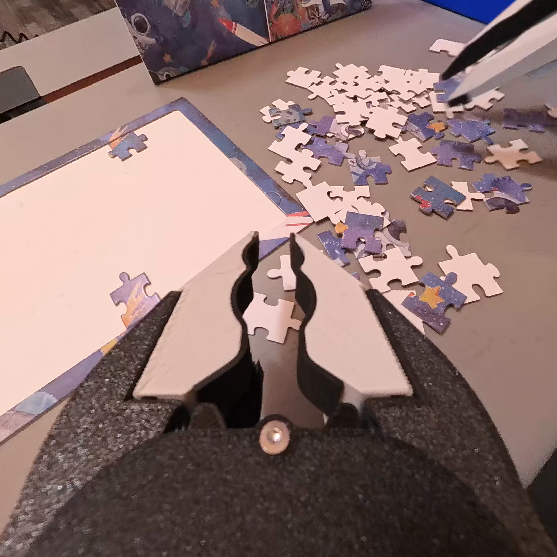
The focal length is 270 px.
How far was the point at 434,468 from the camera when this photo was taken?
0.163ft

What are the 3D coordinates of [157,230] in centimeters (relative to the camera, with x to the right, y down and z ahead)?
(-9.6, -3.9, 21.1)

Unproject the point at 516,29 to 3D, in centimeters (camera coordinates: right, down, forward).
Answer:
(17.2, -18.1, 18.5)

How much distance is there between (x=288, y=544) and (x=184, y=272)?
0.570ft

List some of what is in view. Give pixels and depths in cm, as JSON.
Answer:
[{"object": "puzzle box", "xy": [235, 3], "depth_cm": 27.3}, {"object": "puzzle tray", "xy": [61, 219], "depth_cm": 22.2}]

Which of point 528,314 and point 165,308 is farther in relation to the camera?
point 528,314

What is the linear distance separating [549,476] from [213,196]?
0.846 feet

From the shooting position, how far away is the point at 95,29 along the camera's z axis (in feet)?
1.184

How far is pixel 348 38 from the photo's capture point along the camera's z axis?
309 mm

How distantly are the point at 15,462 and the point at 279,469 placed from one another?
190 millimetres

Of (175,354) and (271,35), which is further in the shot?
(271,35)

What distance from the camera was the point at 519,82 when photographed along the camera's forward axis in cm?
25.4

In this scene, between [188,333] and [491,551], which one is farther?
[188,333]

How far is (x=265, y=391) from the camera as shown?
16.0 cm

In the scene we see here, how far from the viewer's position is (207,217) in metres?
0.213

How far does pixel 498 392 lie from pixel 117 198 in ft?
0.982

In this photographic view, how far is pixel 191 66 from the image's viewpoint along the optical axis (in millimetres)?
296

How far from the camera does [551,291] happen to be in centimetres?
17.1
